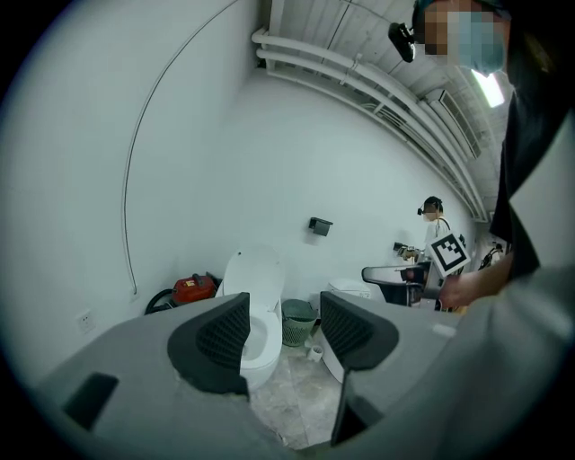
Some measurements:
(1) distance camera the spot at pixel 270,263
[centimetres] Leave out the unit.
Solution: 85.1
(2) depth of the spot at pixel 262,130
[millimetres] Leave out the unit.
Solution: 1112
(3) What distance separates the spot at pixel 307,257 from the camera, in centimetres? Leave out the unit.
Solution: 123.5
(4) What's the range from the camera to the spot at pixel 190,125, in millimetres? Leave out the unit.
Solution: 644
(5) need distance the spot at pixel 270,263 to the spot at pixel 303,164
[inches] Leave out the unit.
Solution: 36.1
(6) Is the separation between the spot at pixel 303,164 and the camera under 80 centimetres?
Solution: Nope.
